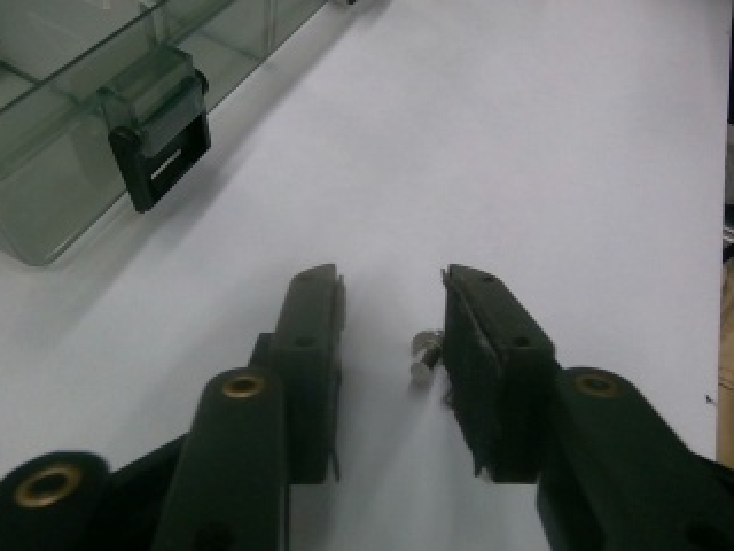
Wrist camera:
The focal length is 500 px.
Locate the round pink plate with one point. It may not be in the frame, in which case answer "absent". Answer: absent
